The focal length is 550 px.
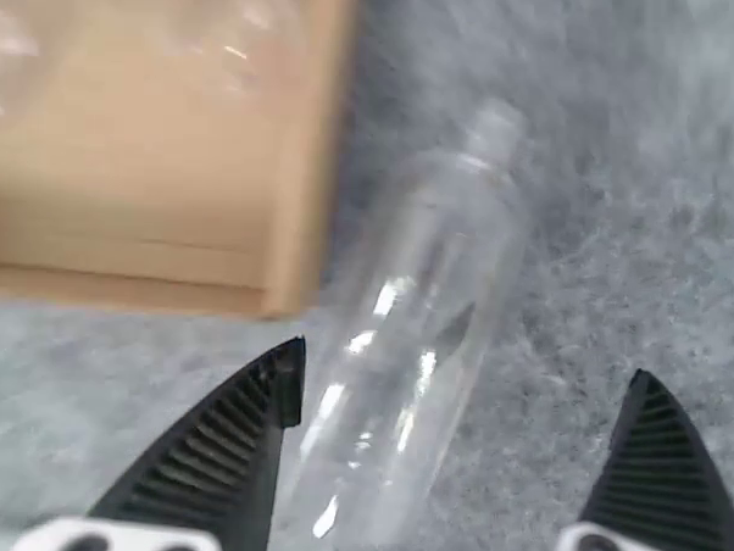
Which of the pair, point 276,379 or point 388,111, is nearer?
point 276,379

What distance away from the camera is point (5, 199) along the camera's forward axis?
0.177 meters

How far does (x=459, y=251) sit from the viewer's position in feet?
0.535

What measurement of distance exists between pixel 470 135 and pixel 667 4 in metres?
0.068

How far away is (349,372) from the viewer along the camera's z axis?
0.166 meters

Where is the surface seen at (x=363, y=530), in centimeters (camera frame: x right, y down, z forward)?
(-0.1, 7.7, 16.7)

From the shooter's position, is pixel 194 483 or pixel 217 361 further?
pixel 217 361

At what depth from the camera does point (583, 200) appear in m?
0.161

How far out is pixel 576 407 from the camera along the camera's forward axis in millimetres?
163

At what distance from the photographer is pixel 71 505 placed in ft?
0.565

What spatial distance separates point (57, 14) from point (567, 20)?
0.159m

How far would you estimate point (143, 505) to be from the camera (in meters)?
0.083

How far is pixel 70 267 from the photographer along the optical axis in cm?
17.6

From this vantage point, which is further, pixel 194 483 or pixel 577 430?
pixel 577 430

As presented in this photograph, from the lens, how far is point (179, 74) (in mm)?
175

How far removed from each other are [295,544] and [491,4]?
0.566 feet

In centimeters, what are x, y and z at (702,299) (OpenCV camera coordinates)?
(9.7, 0.7, 15.9)

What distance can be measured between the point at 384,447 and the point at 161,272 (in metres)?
0.088

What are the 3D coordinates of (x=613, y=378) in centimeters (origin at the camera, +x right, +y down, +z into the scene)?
(7.2, 3.0, 16.2)

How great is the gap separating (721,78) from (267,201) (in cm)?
13.7

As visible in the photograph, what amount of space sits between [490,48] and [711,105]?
65 millimetres
